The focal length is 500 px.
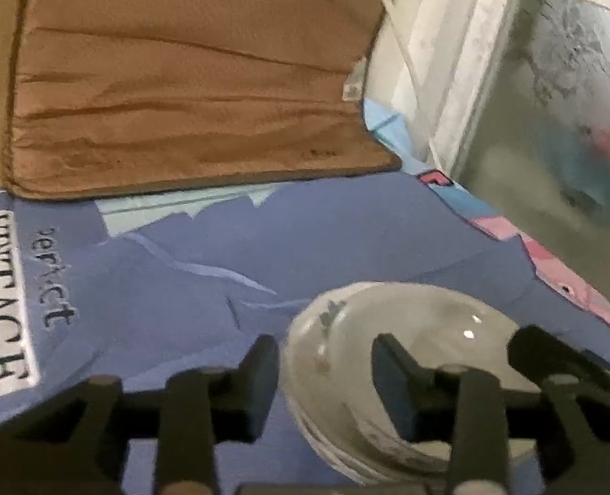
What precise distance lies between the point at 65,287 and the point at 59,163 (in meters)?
0.158

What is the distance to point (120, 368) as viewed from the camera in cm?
21.2

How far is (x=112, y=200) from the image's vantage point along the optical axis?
33.9cm

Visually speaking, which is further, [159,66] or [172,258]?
[159,66]

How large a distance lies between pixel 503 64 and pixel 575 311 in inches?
13.52

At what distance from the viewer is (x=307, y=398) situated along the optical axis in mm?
183

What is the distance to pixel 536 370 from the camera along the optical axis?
15.6 cm

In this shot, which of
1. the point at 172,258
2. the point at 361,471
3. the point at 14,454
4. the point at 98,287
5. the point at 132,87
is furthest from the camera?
the point at 132,87

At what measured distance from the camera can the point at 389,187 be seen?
1.404 ft

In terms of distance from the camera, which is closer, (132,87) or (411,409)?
(411,409)

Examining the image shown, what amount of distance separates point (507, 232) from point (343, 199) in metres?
0.145

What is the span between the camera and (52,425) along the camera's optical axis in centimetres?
7.8

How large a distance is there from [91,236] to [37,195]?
2.90 inches

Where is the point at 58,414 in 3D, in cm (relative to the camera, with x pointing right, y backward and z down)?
(-4.6, -8.0, 3.1)

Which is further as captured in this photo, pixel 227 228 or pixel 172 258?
pixel 227 228

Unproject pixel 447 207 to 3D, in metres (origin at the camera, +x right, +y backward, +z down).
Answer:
(0.124, -0.421, -0.035)

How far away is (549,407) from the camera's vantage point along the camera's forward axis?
8.3cm

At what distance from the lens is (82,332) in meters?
0.224

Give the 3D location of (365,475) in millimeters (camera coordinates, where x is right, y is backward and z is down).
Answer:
(21, -166, 83)

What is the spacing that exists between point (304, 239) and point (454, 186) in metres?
0.216

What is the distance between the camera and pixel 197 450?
72 millimetres

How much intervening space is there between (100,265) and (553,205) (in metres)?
0.487

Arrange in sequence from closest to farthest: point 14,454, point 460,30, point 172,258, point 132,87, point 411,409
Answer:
point 14,454, point 411,409, point 172,258, point 132,87, point 460,30
